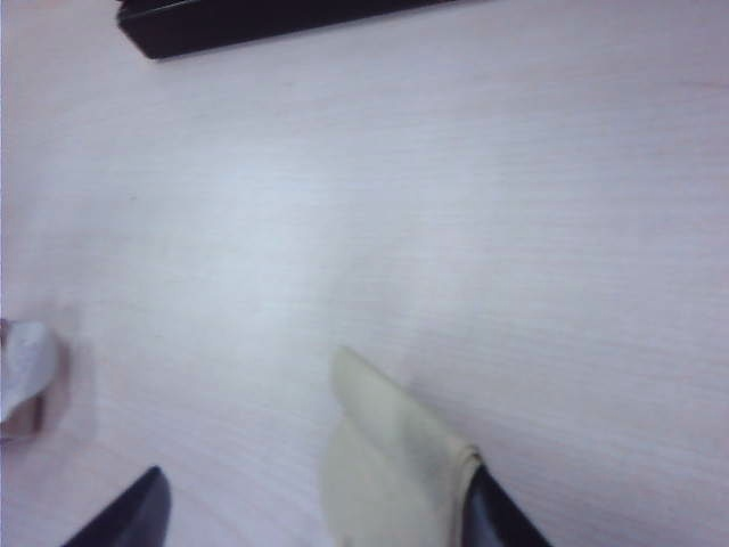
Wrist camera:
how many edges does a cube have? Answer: 12 edges
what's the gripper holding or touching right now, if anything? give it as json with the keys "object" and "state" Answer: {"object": "beige, folded-looking piece", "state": "seems to be touching the right fingertip, unclear if it's held"}
Which is at a greater distance from the camera, the point at pixel (386, 457) or the surface at (111, 359)? Answer: the surface at (111, 359)
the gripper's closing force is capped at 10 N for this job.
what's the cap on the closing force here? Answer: 10 N
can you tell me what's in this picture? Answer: a blurry close view of a pale wood-look surface with a beige, folded-looking piece near dark gripper tips at the bottom, a black object along the top and a whitish item at the left edge.
